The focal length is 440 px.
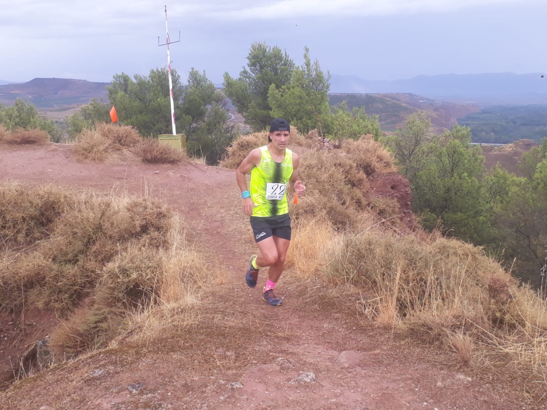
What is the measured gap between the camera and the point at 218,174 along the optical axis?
36.1ft

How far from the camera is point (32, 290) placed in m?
5.10

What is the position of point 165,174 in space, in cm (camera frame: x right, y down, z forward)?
(-249, -70, 1032)

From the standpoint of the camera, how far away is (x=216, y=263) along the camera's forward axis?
5598 millimetres

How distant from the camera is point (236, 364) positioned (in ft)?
10.1

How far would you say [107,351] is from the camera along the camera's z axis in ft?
11.1

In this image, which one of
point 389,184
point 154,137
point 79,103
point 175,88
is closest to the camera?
point 389,184

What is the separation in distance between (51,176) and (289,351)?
24.3 feet

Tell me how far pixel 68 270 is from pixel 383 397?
13.0ft

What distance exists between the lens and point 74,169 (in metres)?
9.61

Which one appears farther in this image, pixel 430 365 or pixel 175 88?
pixel 175 88

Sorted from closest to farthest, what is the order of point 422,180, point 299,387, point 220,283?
point 299,387, point 220,283, point 422,180

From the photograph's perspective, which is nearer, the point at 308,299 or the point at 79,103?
the point at 308,299

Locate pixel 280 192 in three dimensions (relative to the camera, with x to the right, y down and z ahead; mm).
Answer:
(67, -122, 4133)

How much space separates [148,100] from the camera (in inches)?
944

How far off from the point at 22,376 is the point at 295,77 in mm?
19343

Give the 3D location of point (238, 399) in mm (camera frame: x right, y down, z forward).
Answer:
(-206, 1149, 2615)

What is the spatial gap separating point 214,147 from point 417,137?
1076 centimetres

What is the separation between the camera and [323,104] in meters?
21.8

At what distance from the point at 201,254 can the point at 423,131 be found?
19.8 meters

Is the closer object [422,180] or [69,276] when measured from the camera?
[69,276]

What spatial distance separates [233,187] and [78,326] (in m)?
5.85

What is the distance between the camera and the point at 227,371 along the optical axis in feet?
9.76
